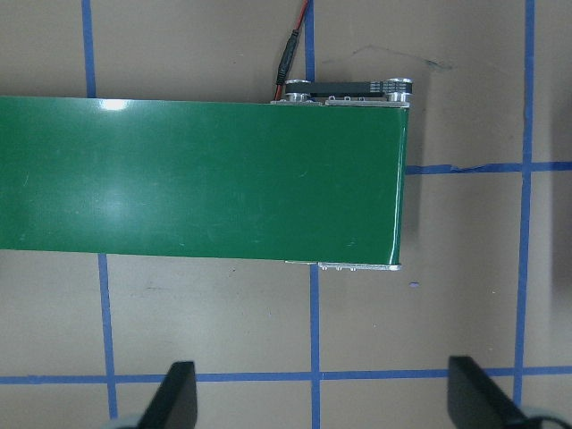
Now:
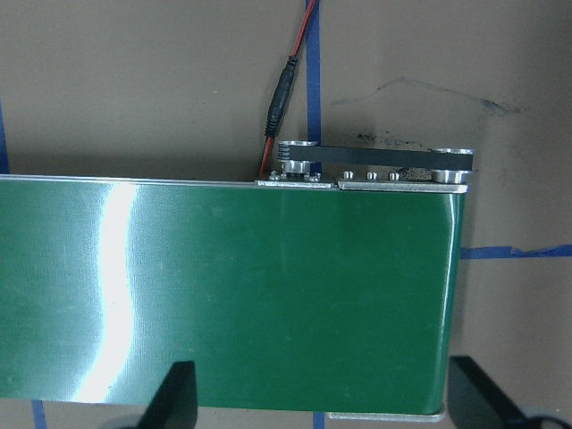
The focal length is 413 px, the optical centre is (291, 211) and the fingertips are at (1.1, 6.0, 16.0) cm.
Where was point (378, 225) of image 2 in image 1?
[350, 129]
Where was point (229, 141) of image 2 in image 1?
[251, 87]
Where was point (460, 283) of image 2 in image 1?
[415, 192]
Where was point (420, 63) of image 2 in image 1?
[382, 35]
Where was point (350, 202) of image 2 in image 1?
[332, 114]
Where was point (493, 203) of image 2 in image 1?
[437, 133]
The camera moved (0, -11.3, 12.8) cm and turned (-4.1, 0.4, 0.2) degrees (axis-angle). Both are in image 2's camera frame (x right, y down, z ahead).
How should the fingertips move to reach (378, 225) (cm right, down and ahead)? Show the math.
Match in image 1: (350, 129)
Lens distortion: small
With the camera's turn undone = (350, 129) rotated by (4.1, -0.4, -0.2) degrees = (348, 98)
Disparity in y = 98 - 225 = -127 px
Pixels from centre = 98 - 211 = -113 px
Depth = (focal length * move down - pixels from centre * move ahead) / disparity = (413 * (-11.3) - (-113) * 12.8) / (-127) = (-4666.9 - (-1446.4)) / (-127) = -3220.5 / (-127) = 25.4 cm
Right of the camera = (x - centre x) * depth / focal length = (378 - 291) * 25.4 / 413 = 5.4 cm
Down from the camera = (y - centre y) * depth / focal length = (225 - 211) * 25.4 / 413 = 0.9 cm
Offset = (right, down, depth) - fingertips = (5.4, 0.9, 25.4) - (1.1, 6.0, 16.0) = (4.3, -5.1, 9.4) cm
Is that point where the fingertips would close? no
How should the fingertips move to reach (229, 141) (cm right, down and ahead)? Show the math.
Match in image 1: (251, 87)
Lens distortion: small
With the camera's turn undone = (251, 87) rotated by (4.1, -0.4, -0.2) degrees = (247, 54)
Disparity in y = 54 - 141 = -87 px
Pixels from centre = 54 - 211 = -157 px
Depth = (focal length * move down - pixels from centre * move ahead) / disparity = (413 * (-11.3) - (-157) * 12.8) / (-87) = (-4666.9 - (-2009.6)) / (-87) = -2657.3 / (-87) = 30.5 cm
Right of the camera = (x - centre x) * depth / focal length = (229 - 291) * 30.5 / 413 = -4.6 cm
Down from the camera = (y - centre y) * depth / focal length = (141 - 211) * 30.5 / 413 = -5.2 cm
Offset = (right, down, depth) - fingertips = (-4.6, -5.2, 30.5) - (1.1, 6.0, 16.0) = (-5.7, -11.2, 14.5) cm
Is that point where the fingertips would close? no
